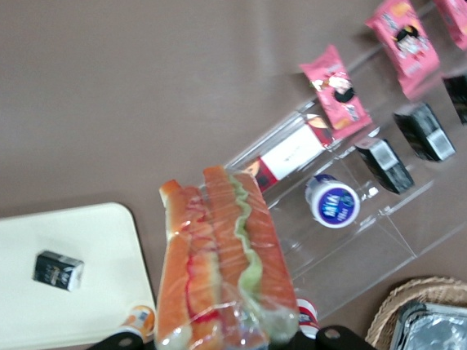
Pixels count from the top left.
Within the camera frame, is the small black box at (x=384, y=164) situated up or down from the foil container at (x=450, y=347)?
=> up
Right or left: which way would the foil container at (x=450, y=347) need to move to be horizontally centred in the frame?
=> left
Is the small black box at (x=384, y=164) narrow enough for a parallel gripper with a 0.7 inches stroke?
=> no
